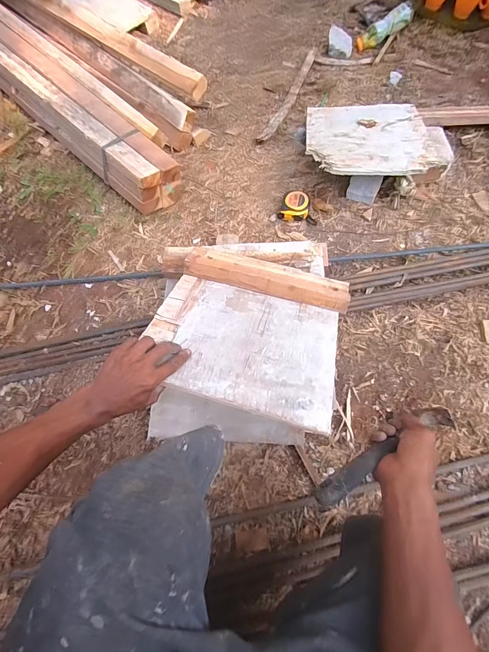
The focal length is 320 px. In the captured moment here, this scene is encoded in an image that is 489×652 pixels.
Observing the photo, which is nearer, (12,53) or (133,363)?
(133,363)

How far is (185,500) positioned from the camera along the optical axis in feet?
0.839

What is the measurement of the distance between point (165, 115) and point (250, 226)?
425mm

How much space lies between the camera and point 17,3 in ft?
3.682

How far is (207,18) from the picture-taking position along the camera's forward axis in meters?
1.206

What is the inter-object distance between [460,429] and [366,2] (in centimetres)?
153.9

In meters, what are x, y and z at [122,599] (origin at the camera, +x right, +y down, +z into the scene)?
(-0.084, 0.190, 0.223)

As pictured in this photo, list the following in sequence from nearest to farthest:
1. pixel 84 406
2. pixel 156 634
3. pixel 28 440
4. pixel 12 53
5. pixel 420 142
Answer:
pixel 156 634 → pixel 28 440 → pixel 84 406 → pixel 420 142 → pixel 12 53

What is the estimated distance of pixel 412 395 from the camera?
0.673 metres

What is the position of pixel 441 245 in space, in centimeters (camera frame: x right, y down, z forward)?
(48.9, -20.1, 79.9)

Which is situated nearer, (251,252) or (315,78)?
(251,252)

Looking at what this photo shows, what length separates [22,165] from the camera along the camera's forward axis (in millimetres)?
950

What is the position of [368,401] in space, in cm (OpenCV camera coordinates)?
(26.0, 15.9, 67.5)

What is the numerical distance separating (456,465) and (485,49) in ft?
4.261

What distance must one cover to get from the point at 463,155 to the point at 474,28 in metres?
0.591

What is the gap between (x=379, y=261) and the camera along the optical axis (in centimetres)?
78.3

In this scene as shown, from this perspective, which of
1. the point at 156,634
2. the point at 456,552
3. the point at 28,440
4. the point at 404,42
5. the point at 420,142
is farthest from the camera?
the point at 404,42

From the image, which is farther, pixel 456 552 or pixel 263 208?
pixel 263 208

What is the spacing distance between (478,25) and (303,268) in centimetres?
118.2

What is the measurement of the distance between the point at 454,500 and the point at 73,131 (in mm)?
1229

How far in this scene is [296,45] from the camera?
3.716 ft

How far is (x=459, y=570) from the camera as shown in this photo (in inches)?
22.00

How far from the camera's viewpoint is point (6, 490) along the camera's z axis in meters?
0.316
